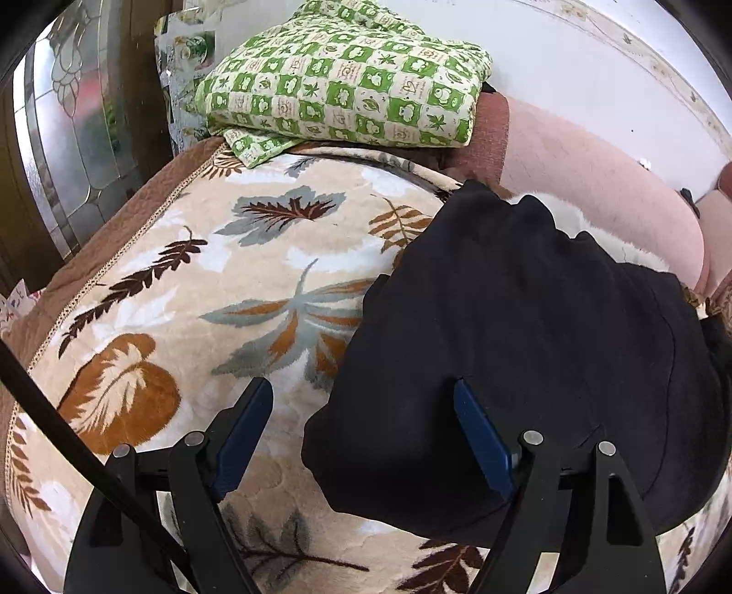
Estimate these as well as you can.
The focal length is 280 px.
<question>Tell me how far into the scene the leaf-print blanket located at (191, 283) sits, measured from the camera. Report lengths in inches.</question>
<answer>9.6 inches</answer>
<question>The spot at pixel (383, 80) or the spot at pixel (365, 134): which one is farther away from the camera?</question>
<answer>the spot at pixel (365, 134)</answer>
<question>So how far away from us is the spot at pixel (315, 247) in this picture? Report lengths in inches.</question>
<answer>11.5 inches</answer>
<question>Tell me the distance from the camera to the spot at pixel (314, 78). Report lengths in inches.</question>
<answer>12.2 inches</answer>
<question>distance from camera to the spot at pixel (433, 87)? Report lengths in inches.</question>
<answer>10.9 inches</answer>
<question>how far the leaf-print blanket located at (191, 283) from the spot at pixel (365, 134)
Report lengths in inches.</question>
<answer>12.5 inches</answer>
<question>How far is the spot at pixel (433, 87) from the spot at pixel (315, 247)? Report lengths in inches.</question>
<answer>10.4 inches</answer>
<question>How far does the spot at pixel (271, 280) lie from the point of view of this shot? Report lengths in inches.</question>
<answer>10.0 inches</answer>
